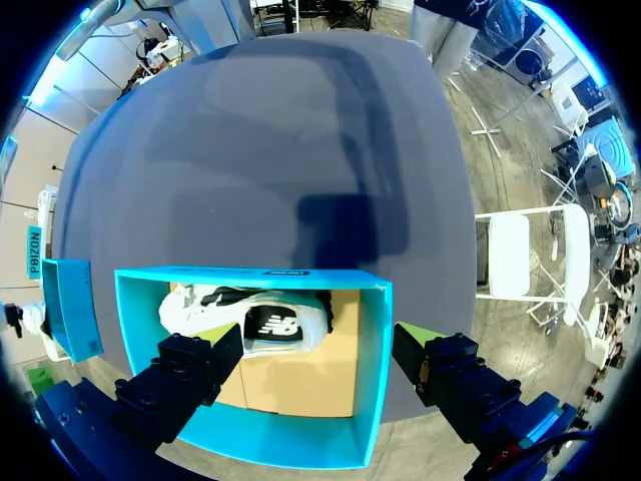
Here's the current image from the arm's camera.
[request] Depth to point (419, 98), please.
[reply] About 34.7 cm from the camera.
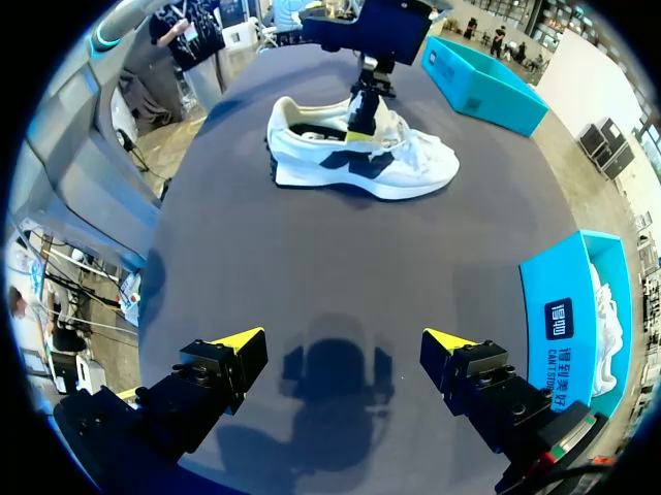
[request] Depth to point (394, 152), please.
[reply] About 25.7 cm from the camera.
